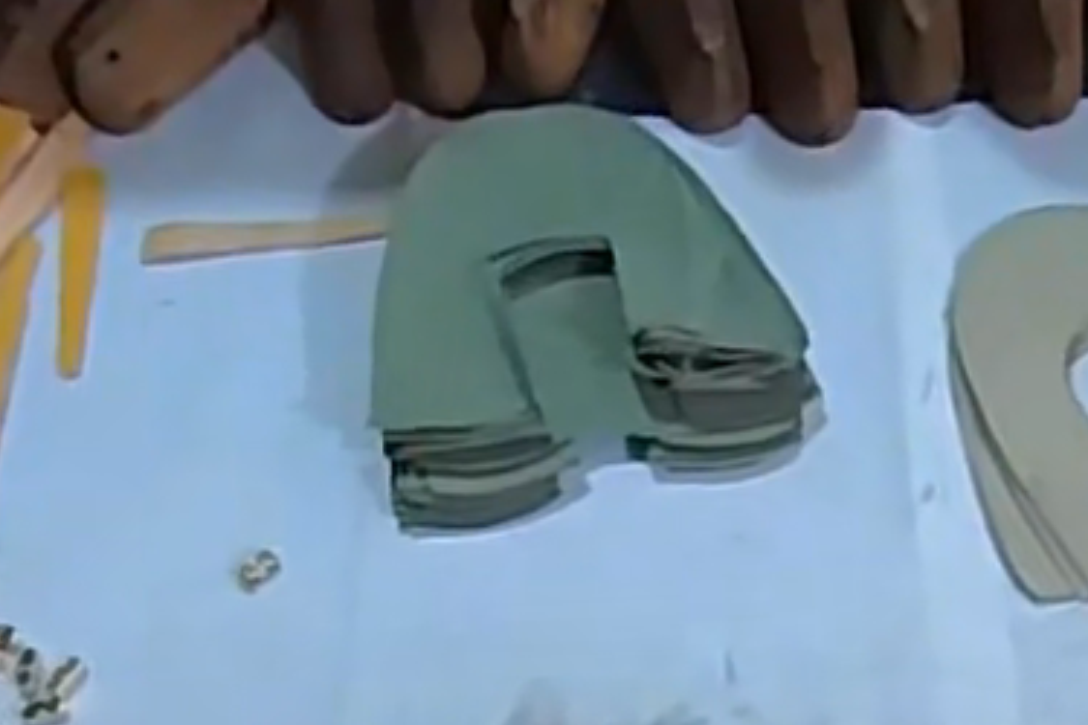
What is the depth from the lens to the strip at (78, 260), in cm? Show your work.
Opposite edges: (83, 167), (78, 375)
Physical span parallel to the image plane ≈ 9.5 cm
Span in pixels = sqrt((83 - 78)^2 + (375 - 167)^2) = 208 px
Focal length ≈ 1700 px
Depth = focal length * physical span / span in pixels = 1700 * 9.5 / 208 = 77.6 cm
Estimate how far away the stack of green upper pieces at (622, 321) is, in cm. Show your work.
Opposite edges: (370, 344), (809, 341)
Physical span parallel to the image plane ≈ 18.2 cm
Span in pixels = sqrt((809 - 370)^2 + (344 - 341)^2) = 439 px
Depth = focal length * physical span / span in pixels = 1700 * 18.2 / 439 = 70.5 cm
